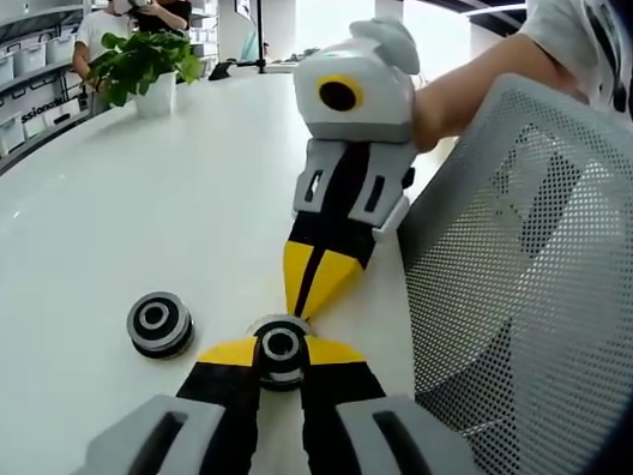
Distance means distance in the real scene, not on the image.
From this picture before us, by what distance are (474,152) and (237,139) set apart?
0.361 m

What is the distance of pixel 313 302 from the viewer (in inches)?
5.64

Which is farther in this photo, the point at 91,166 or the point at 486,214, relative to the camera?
the point at 91,166

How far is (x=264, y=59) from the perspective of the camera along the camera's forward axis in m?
1.613

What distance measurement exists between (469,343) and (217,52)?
4.988 m

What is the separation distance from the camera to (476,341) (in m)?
0.135

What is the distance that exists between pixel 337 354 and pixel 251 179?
9.56 inches

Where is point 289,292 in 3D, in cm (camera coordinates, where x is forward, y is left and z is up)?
(15.1, 1.6, -3.3)

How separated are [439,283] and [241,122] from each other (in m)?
0.477

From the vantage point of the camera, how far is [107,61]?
375mm

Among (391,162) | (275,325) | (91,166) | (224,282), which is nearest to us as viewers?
(275,325)

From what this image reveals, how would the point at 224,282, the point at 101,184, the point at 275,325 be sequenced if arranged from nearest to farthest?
the point at 275,325 < the point at 224,282 < the point at 101,184

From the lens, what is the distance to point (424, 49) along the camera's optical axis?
3.797 meters

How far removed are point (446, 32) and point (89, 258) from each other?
19.807 feet

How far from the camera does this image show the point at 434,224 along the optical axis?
0.216 m

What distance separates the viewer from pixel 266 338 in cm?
12.5

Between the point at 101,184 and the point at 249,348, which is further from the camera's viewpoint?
the point at 101,184

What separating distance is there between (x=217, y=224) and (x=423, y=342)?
20.4 cm

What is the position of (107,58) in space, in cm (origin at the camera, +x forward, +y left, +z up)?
(38.8, 57.6, 50.4)

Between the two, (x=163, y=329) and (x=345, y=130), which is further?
(x=345, y=130)

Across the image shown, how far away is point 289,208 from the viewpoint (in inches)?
9.86

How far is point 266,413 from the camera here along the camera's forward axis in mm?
110

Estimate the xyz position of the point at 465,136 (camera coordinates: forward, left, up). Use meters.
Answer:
(0.186, -0.136, 0.088)
